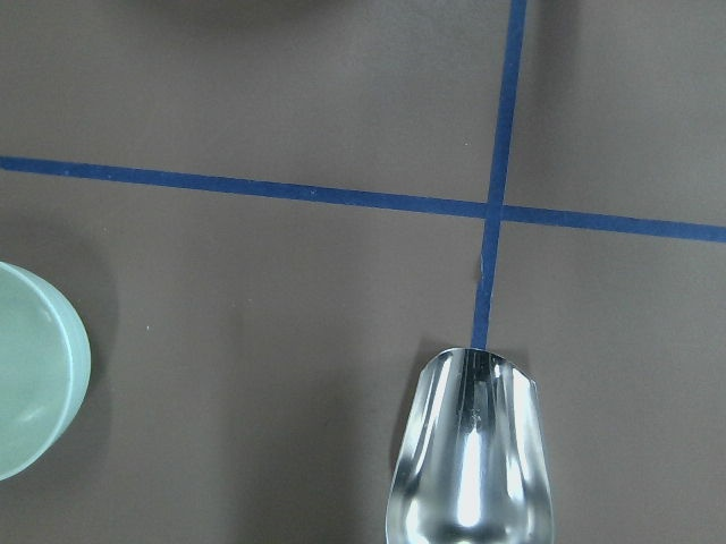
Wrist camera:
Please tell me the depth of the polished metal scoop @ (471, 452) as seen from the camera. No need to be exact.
315 mm.
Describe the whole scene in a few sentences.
A flat grey surface is crossed by two dark blue lines that meet toward the right. A shiny, curved metal piece like a scoop comes in from the bottom edge, lying over the lower end of one line. Part of a pale green, rounded dish-like object shows at the left edge.
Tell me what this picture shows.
It shows a grey surface marked with crossing blue lines, with a shiny scoop-like metal piece at the bottom and part of a pale green rounded item at the left.
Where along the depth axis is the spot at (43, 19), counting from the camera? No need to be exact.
357 mm.
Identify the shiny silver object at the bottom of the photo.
It looks like the curved, polished end of a metal scoop.
